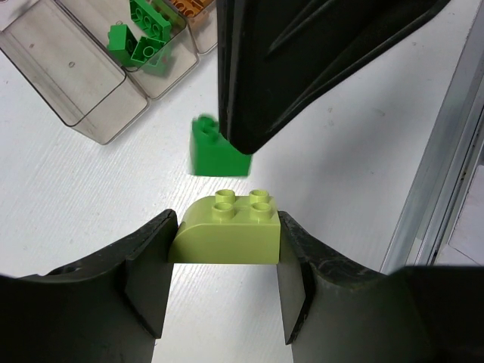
### Does the dark green lego at 123,43 fit in 0.05 m of space side to side? Return a boolean.
True

### I'm wondering whether the yellow-green lego at 225,228 is less wide than 0.02 m. Return a boolean.
False

### Which is at a greater distance from the camera, the yellow-green lego at 225,228 or the dark green lego at 123,43?
The dark green lego

